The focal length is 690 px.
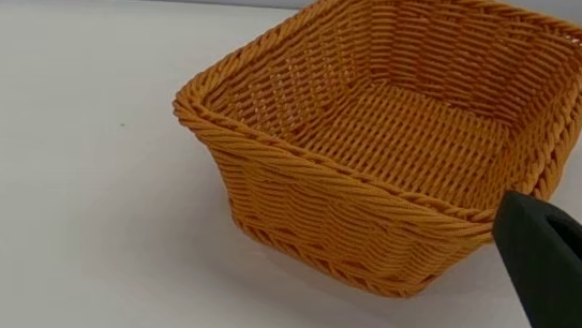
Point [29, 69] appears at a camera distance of 0.57 metres.
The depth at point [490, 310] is 0.41 metres.
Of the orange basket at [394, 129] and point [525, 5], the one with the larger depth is point [525, 5].
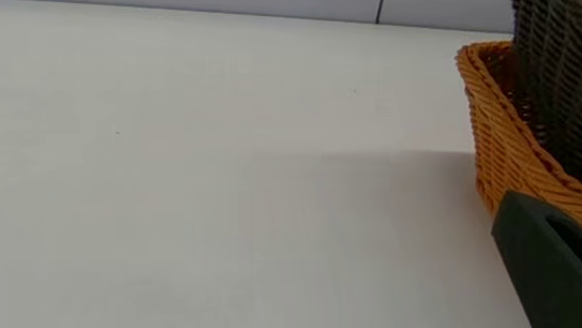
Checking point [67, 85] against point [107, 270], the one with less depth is point [107, 270].
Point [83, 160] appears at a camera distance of 0.48 metres.
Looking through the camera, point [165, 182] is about 0.47 metres away.
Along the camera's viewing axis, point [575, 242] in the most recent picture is 0.11 metres out.
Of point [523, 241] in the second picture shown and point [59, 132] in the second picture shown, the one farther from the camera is point [59, 132] in the second picture shown.
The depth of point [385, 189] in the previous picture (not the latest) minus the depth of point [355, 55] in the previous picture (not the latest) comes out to -0.23 metres.
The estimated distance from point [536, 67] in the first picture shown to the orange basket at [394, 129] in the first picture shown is 0.11 metres.
